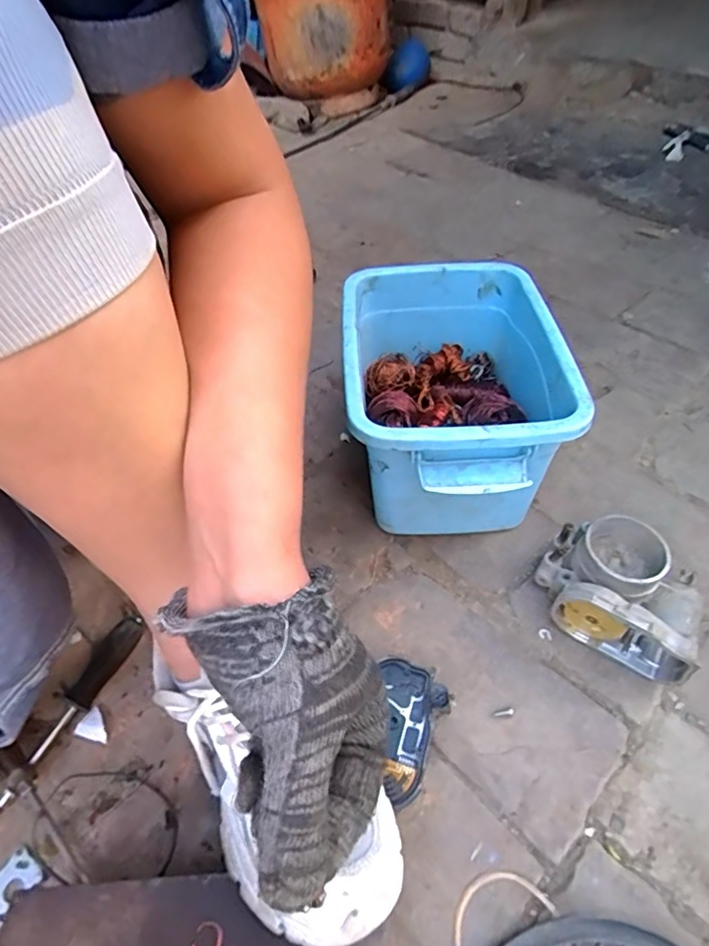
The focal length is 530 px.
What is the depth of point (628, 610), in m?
0.416
